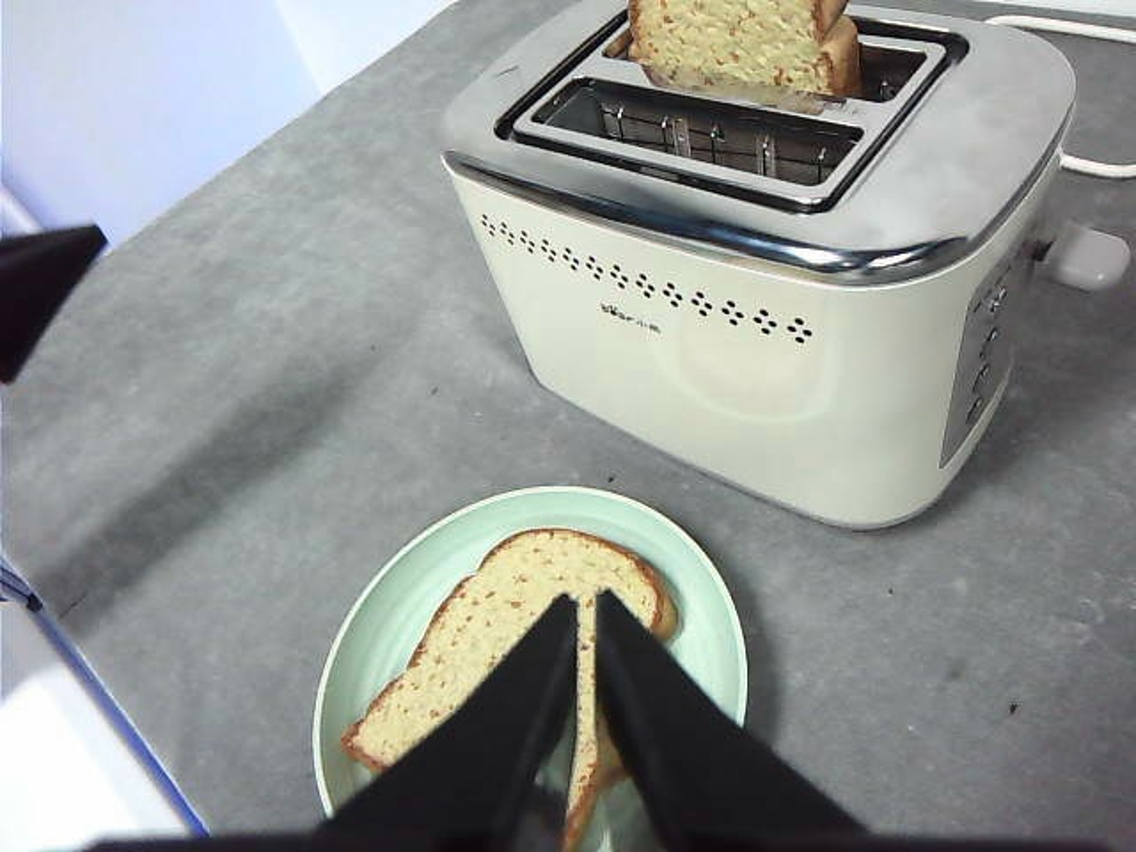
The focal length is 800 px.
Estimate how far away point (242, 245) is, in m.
0.694
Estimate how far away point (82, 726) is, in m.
0.428
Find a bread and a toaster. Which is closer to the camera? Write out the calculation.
Bread: at (696, 43), depth ≈ 34.8 cm
Toaster: at (771, 279), depth ≈ 27.7 cm
Depths: 27.7 < 34.8
Closer: toaster
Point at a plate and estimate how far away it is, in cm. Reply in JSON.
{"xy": [384, 625], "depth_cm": 40.6}
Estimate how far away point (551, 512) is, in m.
0.421
